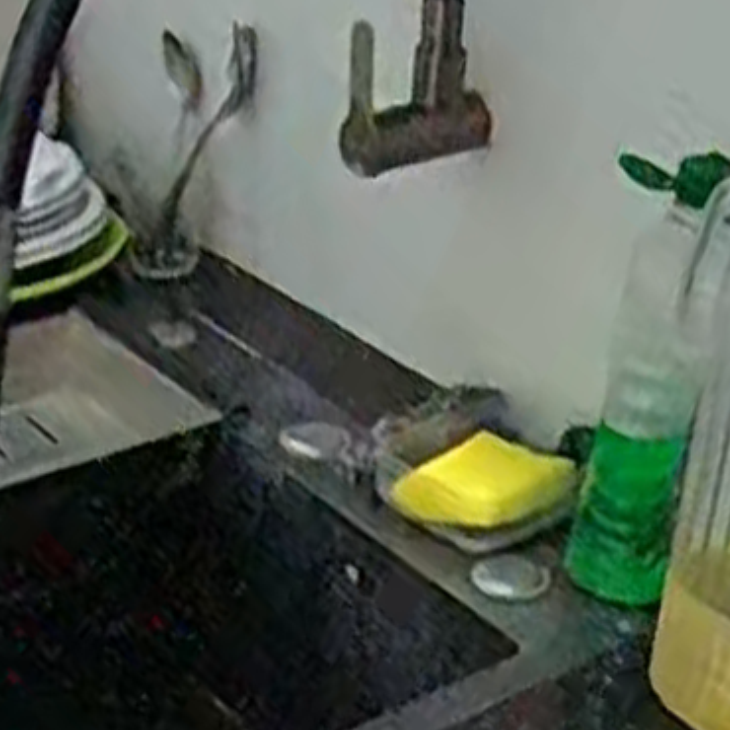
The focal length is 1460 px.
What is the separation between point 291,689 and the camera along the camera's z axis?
38.49 inches

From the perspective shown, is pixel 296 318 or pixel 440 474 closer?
pixel 440 474

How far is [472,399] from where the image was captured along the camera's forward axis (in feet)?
2.811

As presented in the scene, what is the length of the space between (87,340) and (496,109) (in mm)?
317

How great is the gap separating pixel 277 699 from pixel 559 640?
12.12 inches

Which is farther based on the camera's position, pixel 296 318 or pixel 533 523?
pixel 296 318

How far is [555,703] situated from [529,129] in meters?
0.339

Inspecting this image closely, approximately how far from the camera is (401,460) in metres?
0.805

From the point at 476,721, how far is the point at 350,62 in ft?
1.188

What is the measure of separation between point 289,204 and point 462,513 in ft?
0.929

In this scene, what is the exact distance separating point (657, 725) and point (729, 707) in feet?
0.158

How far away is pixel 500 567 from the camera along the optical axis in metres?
0.766

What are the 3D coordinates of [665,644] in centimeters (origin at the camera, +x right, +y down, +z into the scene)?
(13.6, 12.6, 64.9)

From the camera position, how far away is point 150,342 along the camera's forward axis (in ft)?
3.265

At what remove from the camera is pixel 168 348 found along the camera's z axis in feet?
3.258

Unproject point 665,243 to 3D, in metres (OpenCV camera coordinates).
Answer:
(0.139, -0.055, 0.684)

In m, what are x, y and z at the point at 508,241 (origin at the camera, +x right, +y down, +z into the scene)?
(0.084, -0.071, 0.873)

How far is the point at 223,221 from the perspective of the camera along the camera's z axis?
1064 mm

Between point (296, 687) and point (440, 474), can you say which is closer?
point (440, 474)

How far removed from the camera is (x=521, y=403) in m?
0.901

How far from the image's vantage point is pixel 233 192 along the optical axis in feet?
3.481
